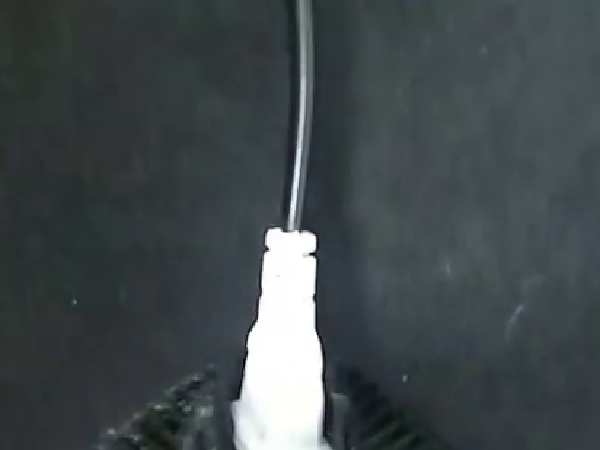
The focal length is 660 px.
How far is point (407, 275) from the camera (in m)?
0.121
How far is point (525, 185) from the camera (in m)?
0.114
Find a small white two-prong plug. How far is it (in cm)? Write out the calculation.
Position in the image: (283, 334)
Edge pixels: (240, 389), (323, 382)
Size in the image = √((323 - 240)² + (389 - 382)²) = 83 px
Real size ≈ 1.5 cm
Depth = focal length · real size / size in the image = 660 · 1.5 / 83 = 11.9 cm
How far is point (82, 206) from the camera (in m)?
0.119
